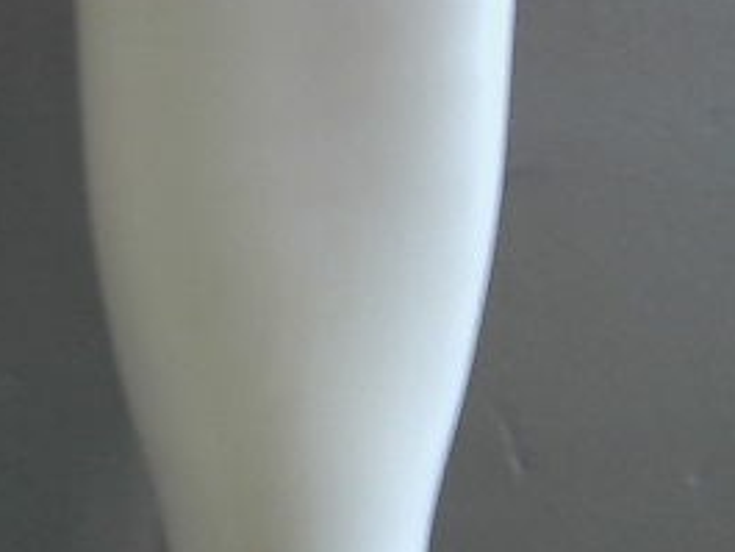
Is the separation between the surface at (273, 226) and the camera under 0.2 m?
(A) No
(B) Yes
(B) Yes
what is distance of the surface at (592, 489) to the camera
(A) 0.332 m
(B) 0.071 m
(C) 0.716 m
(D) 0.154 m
(A) 0.332 m
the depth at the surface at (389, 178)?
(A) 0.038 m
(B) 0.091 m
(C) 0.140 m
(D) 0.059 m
(C) 0.140 m
